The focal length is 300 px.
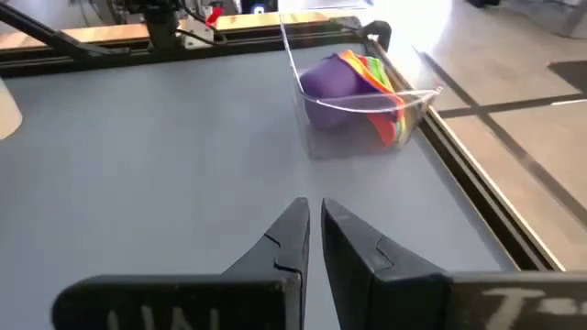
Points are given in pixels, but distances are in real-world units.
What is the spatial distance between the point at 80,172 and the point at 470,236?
0.482 m

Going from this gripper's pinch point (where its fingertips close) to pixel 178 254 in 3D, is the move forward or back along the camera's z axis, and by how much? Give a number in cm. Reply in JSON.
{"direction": "forward", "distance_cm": 20.2}

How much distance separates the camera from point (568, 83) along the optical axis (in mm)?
2118

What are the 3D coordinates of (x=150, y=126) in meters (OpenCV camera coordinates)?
(-0.216, -0.059, 0.450)

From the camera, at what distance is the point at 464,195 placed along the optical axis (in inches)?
14.60

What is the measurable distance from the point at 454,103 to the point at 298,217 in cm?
216.7

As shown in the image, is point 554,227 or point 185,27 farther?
point 554,227

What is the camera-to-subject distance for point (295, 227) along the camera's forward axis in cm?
8.0

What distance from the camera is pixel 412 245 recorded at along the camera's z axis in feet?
1.064

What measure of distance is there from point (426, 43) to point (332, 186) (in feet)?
8.589

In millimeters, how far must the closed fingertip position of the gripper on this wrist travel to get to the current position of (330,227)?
20

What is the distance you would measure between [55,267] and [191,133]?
22.6cm

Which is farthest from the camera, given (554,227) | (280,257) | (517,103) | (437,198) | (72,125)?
(517,103)

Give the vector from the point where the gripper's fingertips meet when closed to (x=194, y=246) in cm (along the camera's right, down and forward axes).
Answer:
(-11.6, 6.7, 20.9)

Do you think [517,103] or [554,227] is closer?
[554,227]

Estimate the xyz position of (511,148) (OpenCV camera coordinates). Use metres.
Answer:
(1.213, -0.099, 1.655)

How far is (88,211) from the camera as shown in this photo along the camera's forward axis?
34.4 cm

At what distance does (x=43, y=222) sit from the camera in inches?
13.14

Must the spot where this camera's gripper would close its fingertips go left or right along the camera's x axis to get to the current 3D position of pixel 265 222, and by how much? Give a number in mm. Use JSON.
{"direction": "left", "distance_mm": 43}

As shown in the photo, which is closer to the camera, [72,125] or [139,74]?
[72,125]

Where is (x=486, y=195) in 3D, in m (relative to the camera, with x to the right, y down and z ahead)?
(0.228, 0.035, 0.351)

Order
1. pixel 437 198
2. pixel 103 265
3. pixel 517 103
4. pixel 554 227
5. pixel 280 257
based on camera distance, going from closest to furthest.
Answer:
pixel 280 257, pixel 103 265, pixel 437 198, pixel 554 227, pixel 517 103

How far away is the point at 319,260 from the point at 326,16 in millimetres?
512

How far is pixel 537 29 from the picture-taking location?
9.067ft

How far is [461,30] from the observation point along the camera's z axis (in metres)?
2.725

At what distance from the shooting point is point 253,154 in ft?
1.358
